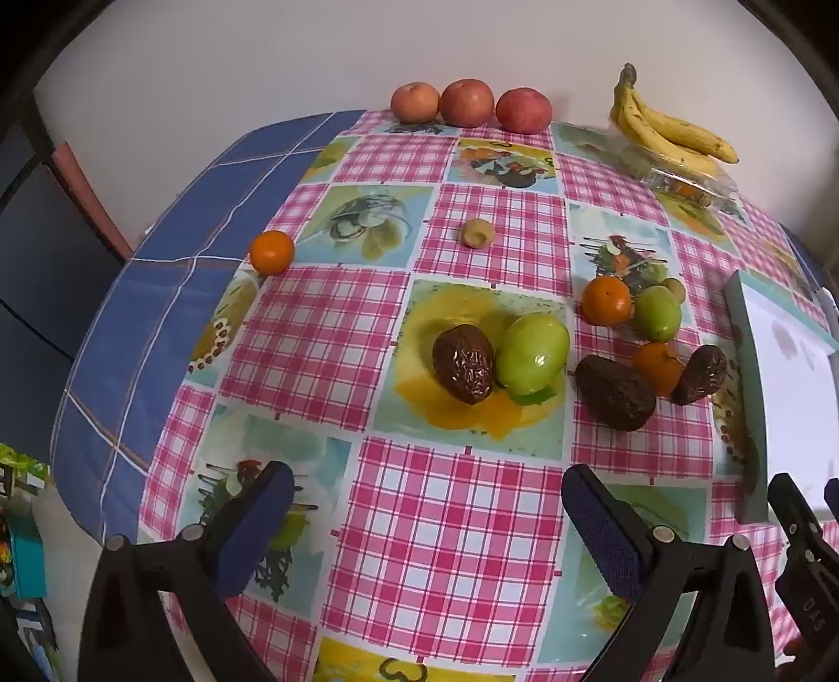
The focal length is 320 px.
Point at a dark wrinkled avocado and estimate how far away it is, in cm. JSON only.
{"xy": [464, 358], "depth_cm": 17.2}
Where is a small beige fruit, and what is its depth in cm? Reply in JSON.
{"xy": [476, 233], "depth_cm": 22.8}
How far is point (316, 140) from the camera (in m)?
0.372
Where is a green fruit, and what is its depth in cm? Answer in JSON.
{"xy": [531, 356], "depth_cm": 16.5}
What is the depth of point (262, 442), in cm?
18.7
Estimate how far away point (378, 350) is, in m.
0.209
